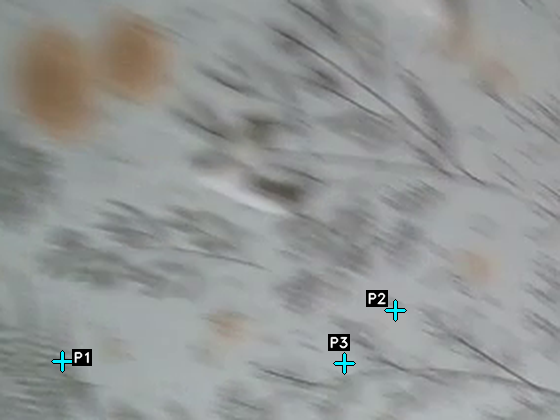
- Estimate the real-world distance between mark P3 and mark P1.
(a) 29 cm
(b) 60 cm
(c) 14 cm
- c
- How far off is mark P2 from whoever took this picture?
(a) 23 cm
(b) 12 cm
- a
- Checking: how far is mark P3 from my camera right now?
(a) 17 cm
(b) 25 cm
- b
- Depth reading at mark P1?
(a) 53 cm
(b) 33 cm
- b
